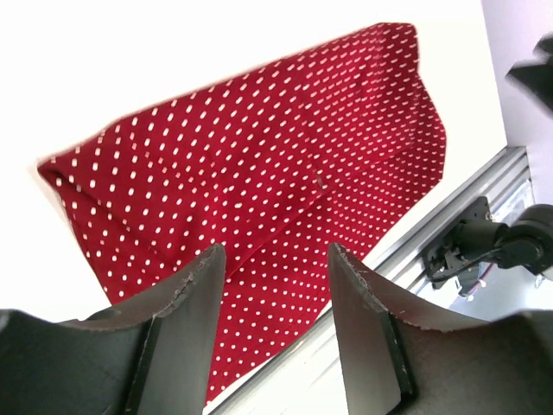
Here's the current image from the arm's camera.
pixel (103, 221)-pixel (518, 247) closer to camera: pixel (103, 221)
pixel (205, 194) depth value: 289mm
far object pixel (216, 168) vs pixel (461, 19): pixel (461, 19)
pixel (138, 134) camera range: 259mm
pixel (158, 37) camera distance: 277mm
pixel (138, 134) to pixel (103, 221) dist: 71mm
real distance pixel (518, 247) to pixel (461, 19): 377mm
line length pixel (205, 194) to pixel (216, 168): 26mm
